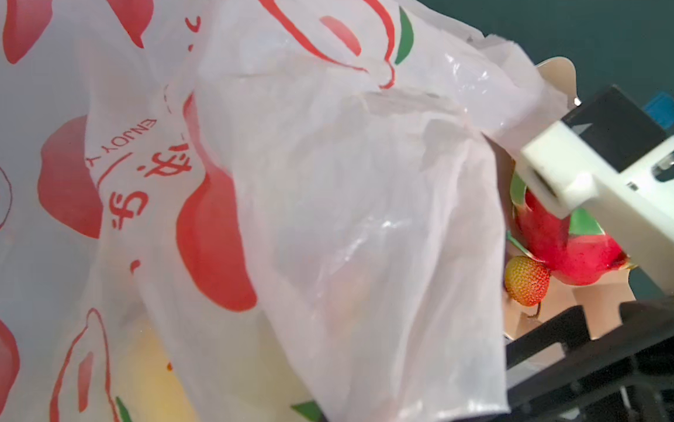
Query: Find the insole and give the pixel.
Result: I can't tell, because I don't see any insole.
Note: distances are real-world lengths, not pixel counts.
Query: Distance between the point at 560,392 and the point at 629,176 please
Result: As the crow flies, the point at 560,392 to the point at 629,176 is 75mm.
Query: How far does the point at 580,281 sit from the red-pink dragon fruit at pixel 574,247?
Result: distance from the red-pink dragon fruit at pixel 574,247 to the point at 580,281 is roughly 39mm
